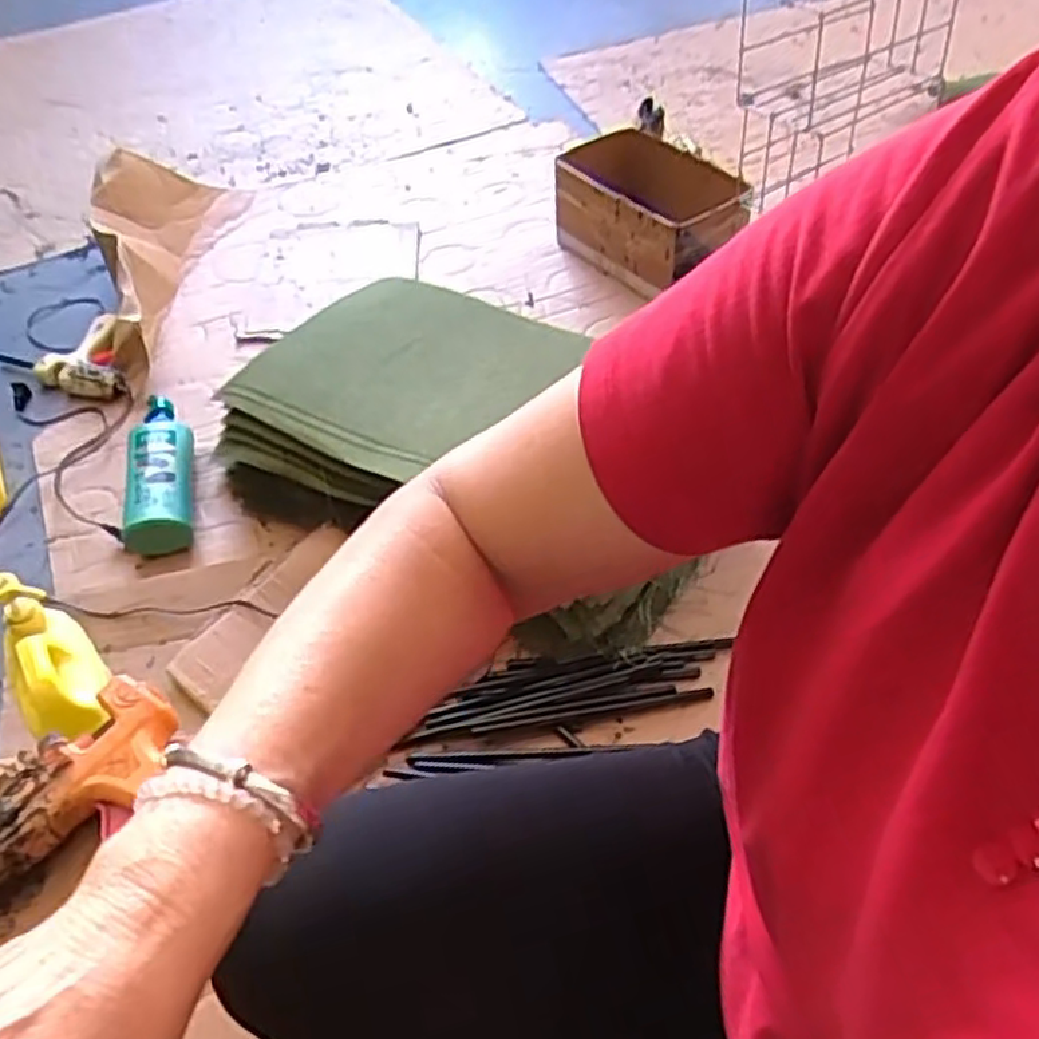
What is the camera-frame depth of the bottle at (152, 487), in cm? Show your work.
Opposite edges: (165, 397), (155, 558)
True size parallel to the image plane ≈ 21.6 cm
Size in the image = √((165 - 155)² + (558 - 397)²) = 161 px
Focal length ≈ 900 px
Depth = focal length · true size / size in the image = 900 · 21.6 / 161 = 120.7 cm
